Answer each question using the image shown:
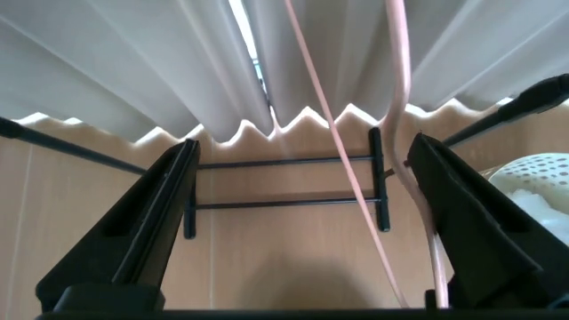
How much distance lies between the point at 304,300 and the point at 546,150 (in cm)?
110.5

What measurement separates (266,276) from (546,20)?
1072 mm

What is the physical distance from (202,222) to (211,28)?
30.98 inches

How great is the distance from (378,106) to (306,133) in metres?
0.31

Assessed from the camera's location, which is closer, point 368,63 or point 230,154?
point 368,63

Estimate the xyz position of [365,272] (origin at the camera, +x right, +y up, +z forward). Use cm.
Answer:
(31.1, -42.0, 107.9)

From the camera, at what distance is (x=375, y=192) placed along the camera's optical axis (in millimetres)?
1128

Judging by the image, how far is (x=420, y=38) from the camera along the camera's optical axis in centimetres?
64.2

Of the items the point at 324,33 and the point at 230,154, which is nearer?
the point at 324,33

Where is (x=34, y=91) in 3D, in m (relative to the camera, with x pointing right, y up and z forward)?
(-0.686, 0.190, 0.797)

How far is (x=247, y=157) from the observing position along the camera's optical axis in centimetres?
120.7

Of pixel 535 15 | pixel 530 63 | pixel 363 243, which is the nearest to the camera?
pixel 535 15

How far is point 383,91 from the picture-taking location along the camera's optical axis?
94.1 cm

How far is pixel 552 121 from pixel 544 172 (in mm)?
383

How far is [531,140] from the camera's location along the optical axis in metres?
1.15

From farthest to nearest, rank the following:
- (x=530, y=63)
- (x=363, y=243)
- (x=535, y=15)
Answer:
(x=363, y=243) > (x=530, y=63) > (x=535, y=15)

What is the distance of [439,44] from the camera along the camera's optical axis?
64.1cm

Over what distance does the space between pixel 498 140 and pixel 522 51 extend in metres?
0.53

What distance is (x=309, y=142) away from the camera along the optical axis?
3.952ft

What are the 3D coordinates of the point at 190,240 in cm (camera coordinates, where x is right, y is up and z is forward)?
(-36.2, -31.9, 114.7)

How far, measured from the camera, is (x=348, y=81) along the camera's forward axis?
35.49 inches

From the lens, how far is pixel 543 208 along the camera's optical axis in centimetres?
92.3
